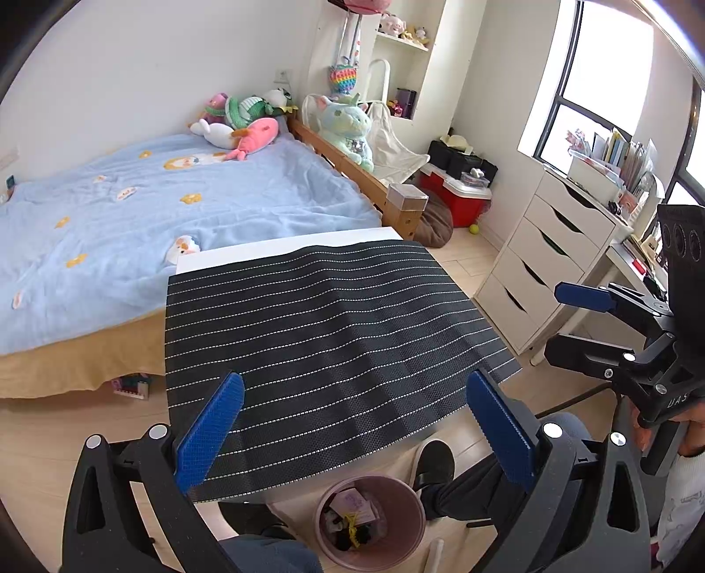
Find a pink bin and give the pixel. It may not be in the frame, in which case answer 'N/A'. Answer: column 371, row 525
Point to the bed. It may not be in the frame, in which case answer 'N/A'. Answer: column 146, row 212
